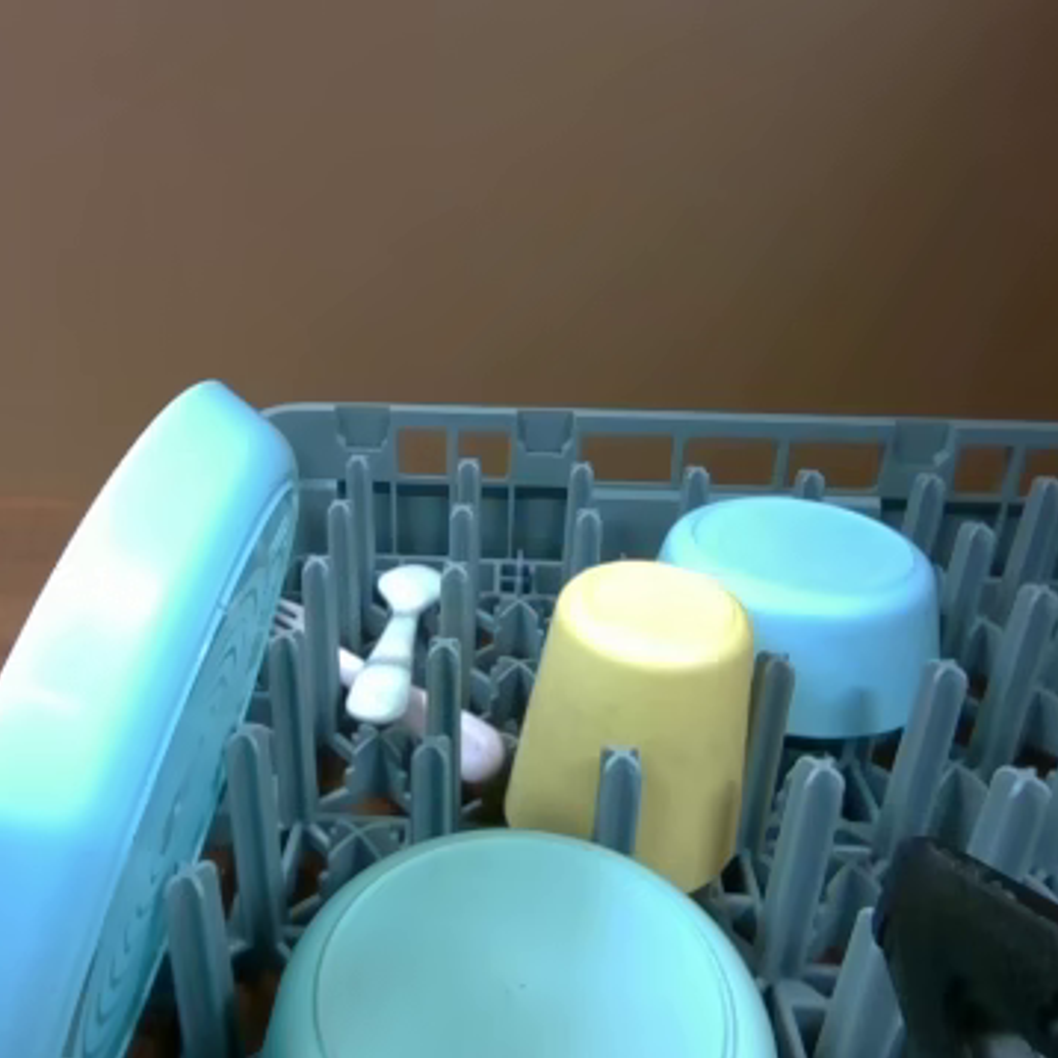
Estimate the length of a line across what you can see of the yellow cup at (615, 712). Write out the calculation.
Real size ≈ 6.2 cm
Edges: (532, 691), (744, 745)
Size in the image = √((744 − 532)² + (745 − 691)²) = 219 px
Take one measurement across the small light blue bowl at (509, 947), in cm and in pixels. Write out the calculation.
Real size ≈ 8.9 cm
Edges: (297, 947), (731, 947)
Size in the image = 731 − 297 = 434 px
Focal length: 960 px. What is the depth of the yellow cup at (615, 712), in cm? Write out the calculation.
Depth = focal length × real size / size in the image = 960 × 6.2 / 219 = 27.2 cm
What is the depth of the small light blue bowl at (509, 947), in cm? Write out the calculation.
Depth = focal length × real size / size in the image = 960 × 8.9 / 434 = 19.7 cm
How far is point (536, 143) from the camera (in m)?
0.538
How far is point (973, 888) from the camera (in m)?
0.080
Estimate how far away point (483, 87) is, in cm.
52.7
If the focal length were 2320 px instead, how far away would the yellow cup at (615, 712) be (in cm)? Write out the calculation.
Depth = focal length × real size / size in the image = 2320 × 6.2 / 219 = 65.7 cm
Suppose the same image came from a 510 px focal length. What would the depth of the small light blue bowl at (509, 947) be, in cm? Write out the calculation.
Depth = focal length × real size / size in the image = 510 × 8.9 / 434 = 10.5 cm
